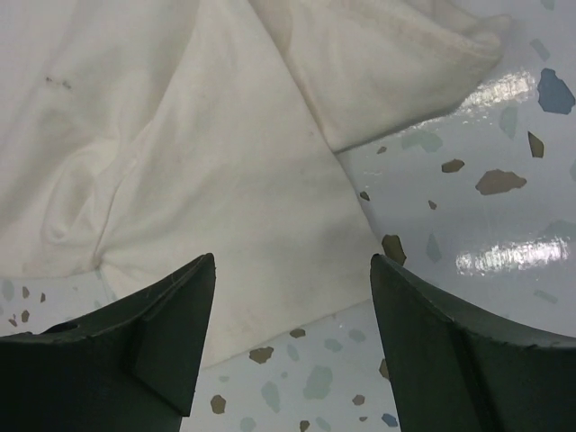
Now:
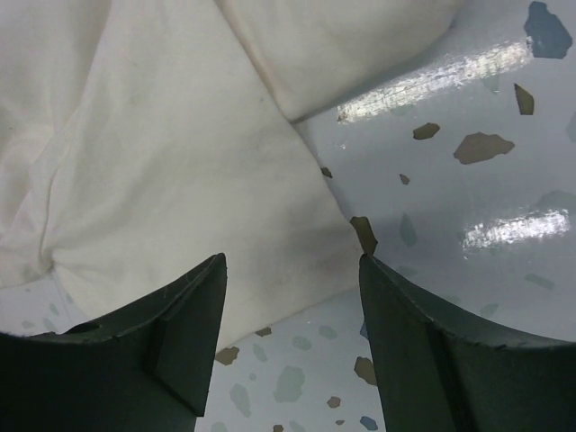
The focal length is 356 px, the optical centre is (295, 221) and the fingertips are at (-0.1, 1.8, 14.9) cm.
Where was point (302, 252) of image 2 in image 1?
[334, 262]
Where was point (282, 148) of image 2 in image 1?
[323, 173]
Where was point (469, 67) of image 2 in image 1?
[491, 117]
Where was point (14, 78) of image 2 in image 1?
[87, 101]
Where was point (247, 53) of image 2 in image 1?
[303, 95]
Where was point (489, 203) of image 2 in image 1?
[504, 229]
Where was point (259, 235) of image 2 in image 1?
[296, 246]
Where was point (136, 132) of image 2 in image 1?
[196, 153]
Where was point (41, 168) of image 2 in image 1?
[108, 178]
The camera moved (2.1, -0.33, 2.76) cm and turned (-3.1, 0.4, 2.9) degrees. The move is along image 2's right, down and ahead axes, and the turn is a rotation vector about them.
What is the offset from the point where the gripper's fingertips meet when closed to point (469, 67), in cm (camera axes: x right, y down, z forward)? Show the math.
In image 1: (491, 117)
Lens distortion: small
Without the rotation = (491, 117) rotated by (3.1, -0.4, -2.9) degrees = (485, 86)
Disparity in y = 86 - 67 = 19 px
Pixels from centre = 86 - 221 = -135 px
Depth = (focal length * move down - pixels from centre * move ahead) / disparity = (356 * (-0.33) - (-135) * 2.76) / 19 = (-117.48 - (-372.6)) / 19 = 255.12 / 19 = 13.4 cm
Right of the camera: about 6.7 cm
Down from the camera: about -6.0 cm
Offset = (right, down, depth) - fingertips = (6.7, -6.0, 13.4) - (-0.1, 1.8, 14.9) = (6.8, -7.8, -1.5) cm
Would closing now pinch that exact spot? no
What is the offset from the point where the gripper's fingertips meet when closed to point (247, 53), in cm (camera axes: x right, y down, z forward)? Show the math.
In image 1: (303, 95)
Lens distortion: small
Without the rotation = (303, 95) rotated by (3.1, -0.4, -2.9) degrees = (294, 73)
Disparity in x = 294 - 247 = 47 px
Pixels from centre = 294 - 295 = -1 px
Depth = (focal length * move right - pixels from centre * move ahead) / disparity = (356 * 2.1 - (-1) * 2.76) / 47 = (747.6 - (-2.76)) / 47 = 750.36 / 47 = 16.0 cm
Right of the camera = (x - centre x) * depth / focal length = (247 - 295) * 16.0 / 356 = -2.2 cm
Down from the camera = (y - centre y) * depth / focal length = (53 - 221) * 16.0 / 356 = -7.6 cm
Offset = (right, down, depth) - fingertips = (-2.2, -7.6, 16.0) - (-0.1, 1.8, 14.9) = (-2.1, -9.4, 1.1) cm
Would closing now pinch that exact spot? no
